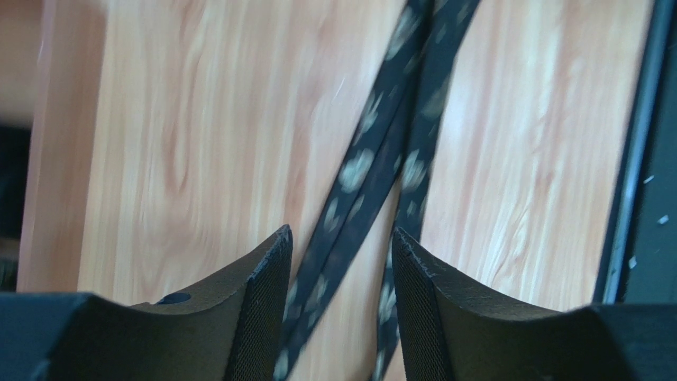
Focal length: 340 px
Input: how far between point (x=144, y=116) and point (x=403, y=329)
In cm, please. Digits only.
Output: 25
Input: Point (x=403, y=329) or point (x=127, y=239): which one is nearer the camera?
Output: point (x=403, y=329)
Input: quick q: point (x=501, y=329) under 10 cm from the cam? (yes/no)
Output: Yes.
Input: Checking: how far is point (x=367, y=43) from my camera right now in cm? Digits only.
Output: 27
